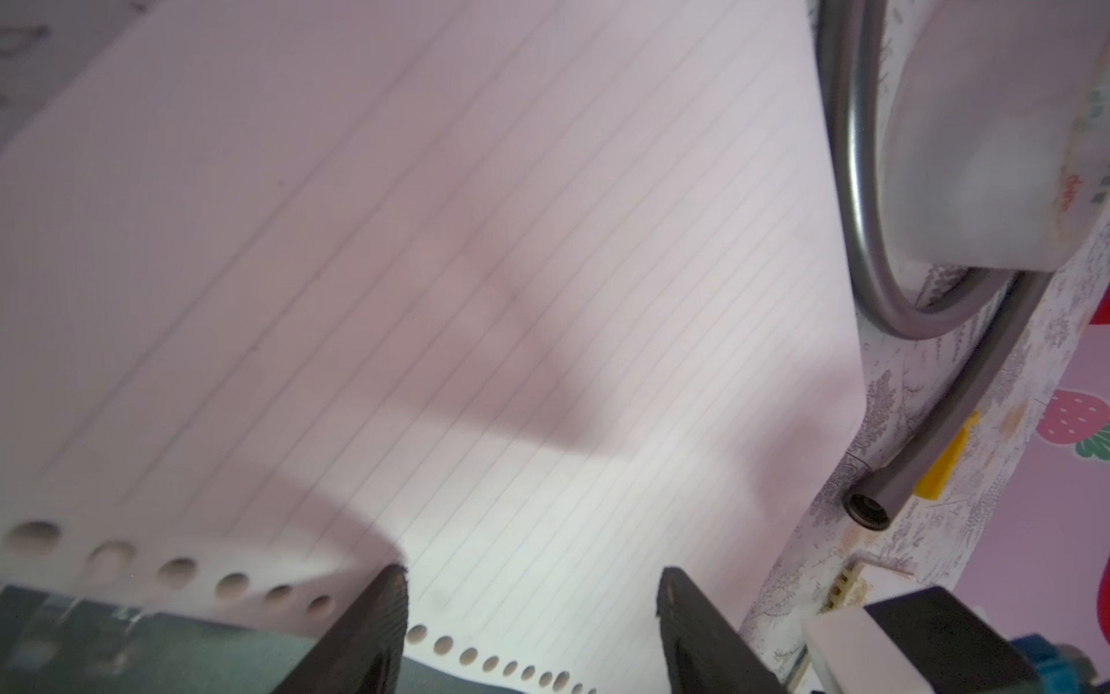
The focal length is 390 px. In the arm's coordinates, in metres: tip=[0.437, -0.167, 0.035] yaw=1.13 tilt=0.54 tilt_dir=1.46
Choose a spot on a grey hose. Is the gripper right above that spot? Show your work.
Grey hose: at (853, 180)
Going straight down, the gripper lands at: (509, 531)
Error right in the picture ≈ 0.112 m
Error up in the picture ≈ 0.090 m
Picture right, in the arm's axes = (cos(yaw), sin(yaw)) = (cos(1.13), sin(1.13)) = (0.427, 0.904)
Picture up, in the arm's axes = (-sin(yaw), cos(yaw)) = (-0.904, 0.427)
Move = error right · picture right + error up · picture up = 0.112 · (0.427, 0.904) + 0.090 · (-0.904, 0.427) = (-0.034, 0.140) m
Goal = tip + move = (0.437, -0.167) + (-0.034, 0.140) = (0.403, -0.027) m
Distance to move = √((-0.034)² + 0.140²) = 0.144 m
Lined up (within 0.02 m)? 0.144 ≥ 0.02, so no
